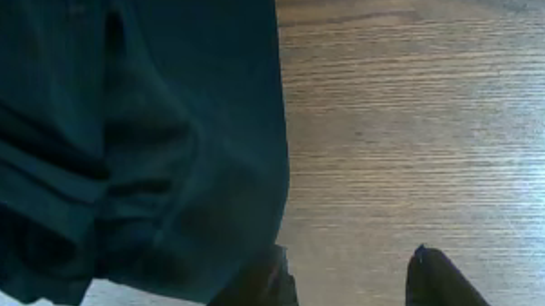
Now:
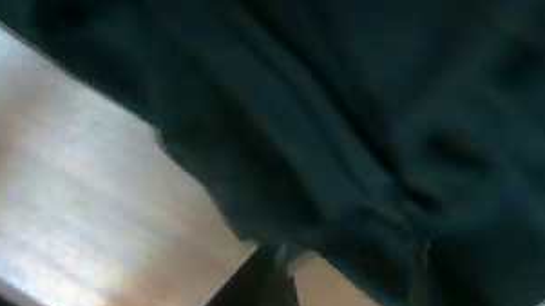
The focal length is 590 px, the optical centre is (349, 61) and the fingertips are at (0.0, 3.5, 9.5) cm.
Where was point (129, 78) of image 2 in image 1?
out of view
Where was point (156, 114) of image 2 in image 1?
out of view
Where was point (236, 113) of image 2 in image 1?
out of view
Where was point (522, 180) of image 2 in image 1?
[204, 129]
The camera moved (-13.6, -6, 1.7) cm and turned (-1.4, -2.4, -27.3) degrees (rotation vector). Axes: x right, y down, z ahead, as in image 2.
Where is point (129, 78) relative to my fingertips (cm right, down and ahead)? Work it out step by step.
Match in image 1: out of view, so can't triangulate
Depth ≈ 30.4 cm
Right of the camera = (x − centre x) × depth / focal length = (129 − 349) × 30.4 / 590 = -11.3 cm
Down from the camera = (y − centre y) × depth / focal length = (78 − 61) × 30.4 / 590 = 0.9 cm
Offset = (right, down, depth) − fingertips = (-11.3, 0.9, 30.4) − (0.0, 3.5, 9.5) = (-11.3, -2.6, 20.9) cm
Is that point where the fingertips would close? no
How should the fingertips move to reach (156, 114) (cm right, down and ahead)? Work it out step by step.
Match in image 1: out of view, so can't triangulate
Depth ≈ 29.5 cm
Right of the camera = (x − centre x) × depth / focal length = (156 − 349) × 29.5 / 590 = -9.7 cm
Down from the camera = (y − centre y) × depth / focal length = (114 − 61) × 29.5 / 590 = 2.6 cm
Offset = (right, down, depth) − fingertips = (-9.7, 2.6, 29.5) − (0.0, 3.5, 9.5) = (-9.7, -0.9, 20.0) cm
Is that point where the fingertips would close? no
